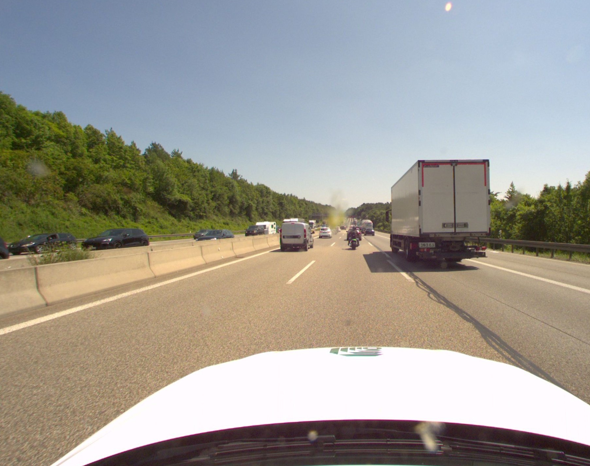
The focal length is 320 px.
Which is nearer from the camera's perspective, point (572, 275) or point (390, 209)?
point (572, 275)

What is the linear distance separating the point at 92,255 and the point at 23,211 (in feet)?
123

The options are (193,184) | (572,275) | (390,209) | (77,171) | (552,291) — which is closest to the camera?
(552,291)

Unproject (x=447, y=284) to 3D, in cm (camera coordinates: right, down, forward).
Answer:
(405, 134, 785)

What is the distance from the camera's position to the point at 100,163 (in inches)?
2351

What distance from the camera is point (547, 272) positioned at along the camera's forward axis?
8886mm

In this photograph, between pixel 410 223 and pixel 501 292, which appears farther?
pixel 410 223

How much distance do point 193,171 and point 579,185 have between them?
76049 mm

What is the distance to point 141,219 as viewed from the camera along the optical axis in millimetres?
57257

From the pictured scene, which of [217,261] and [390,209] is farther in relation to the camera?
[390,209]

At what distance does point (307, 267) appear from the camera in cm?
1239

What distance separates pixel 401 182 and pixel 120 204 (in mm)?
48523

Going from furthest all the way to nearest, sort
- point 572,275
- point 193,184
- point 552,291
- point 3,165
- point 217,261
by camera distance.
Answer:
point 193,184, point 3,165, point 217,261, point 572,275, point 552,291

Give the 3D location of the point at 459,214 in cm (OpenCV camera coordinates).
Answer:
(569, -60, 1010)

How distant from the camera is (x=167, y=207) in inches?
2643

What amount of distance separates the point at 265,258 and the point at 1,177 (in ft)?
116

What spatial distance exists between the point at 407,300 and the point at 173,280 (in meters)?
7.09

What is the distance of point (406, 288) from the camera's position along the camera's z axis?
7.44 metres

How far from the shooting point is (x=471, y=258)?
10.7 m

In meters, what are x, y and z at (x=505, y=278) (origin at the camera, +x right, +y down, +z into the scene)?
(6.06, 1.30, 8.24)

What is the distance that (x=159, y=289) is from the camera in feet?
29.4

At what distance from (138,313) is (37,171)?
48.2m

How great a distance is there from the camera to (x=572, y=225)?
67.0 feet
